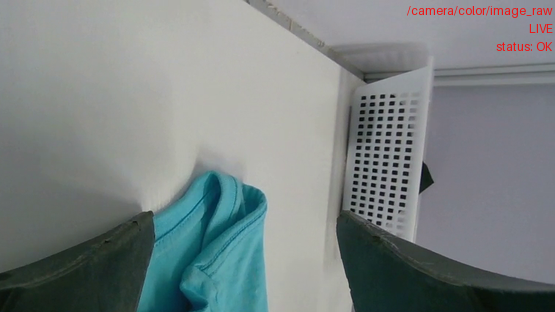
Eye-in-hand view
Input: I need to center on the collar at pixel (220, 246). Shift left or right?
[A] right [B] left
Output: [B]
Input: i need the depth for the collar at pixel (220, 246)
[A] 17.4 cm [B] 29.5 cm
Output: [A]
